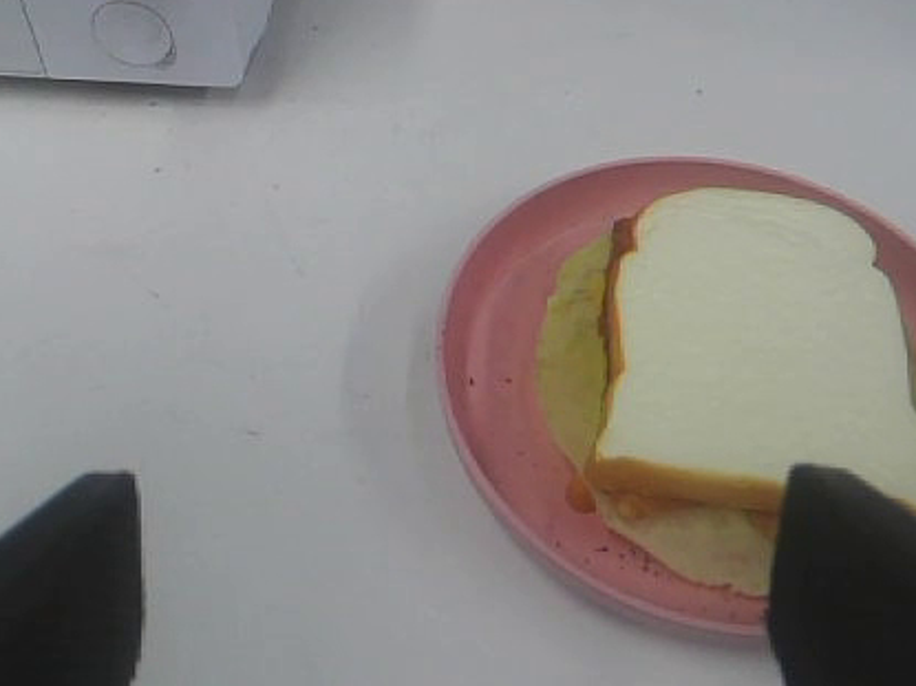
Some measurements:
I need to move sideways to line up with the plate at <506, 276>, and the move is 1.0 in right.
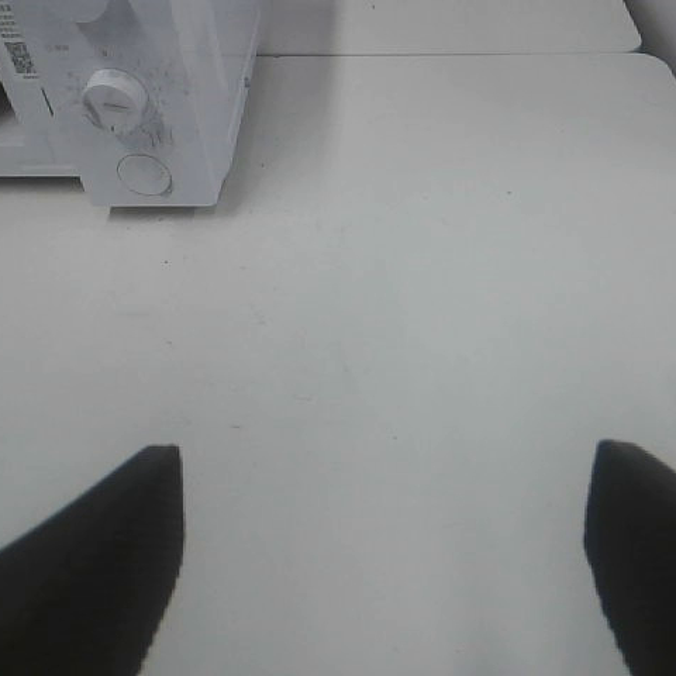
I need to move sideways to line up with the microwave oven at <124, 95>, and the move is 6.0 in left.
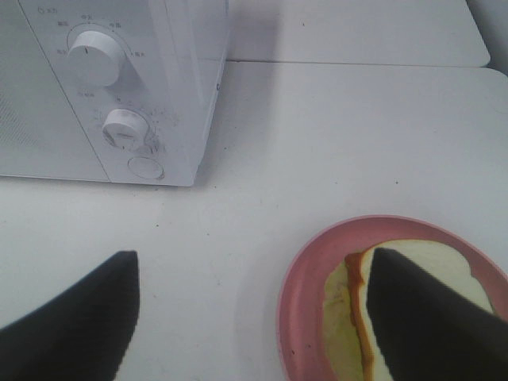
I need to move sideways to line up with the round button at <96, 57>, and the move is 4.2 in left.
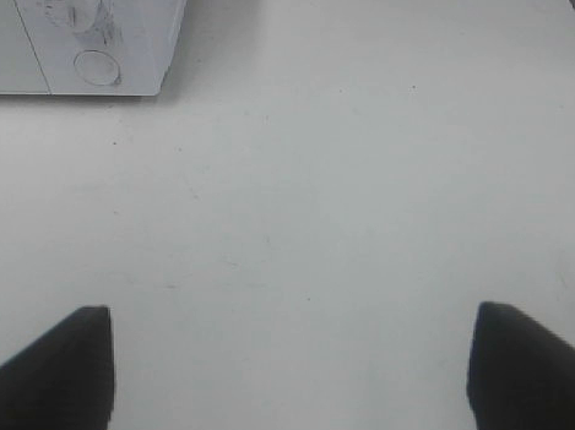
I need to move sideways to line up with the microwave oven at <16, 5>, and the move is 7.8 in left.
